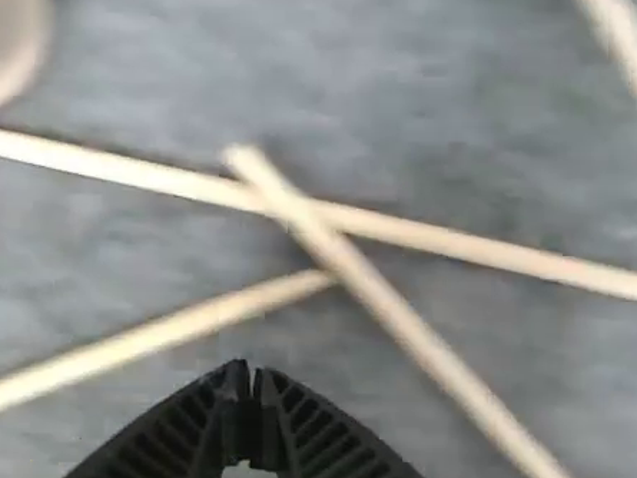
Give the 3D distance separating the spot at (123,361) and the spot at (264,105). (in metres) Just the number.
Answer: 0.064
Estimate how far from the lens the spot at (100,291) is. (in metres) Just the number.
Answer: 0.140
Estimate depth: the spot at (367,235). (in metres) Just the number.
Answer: 0.145
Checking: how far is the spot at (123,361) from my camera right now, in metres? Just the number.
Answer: 0.138
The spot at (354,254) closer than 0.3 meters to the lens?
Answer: yes
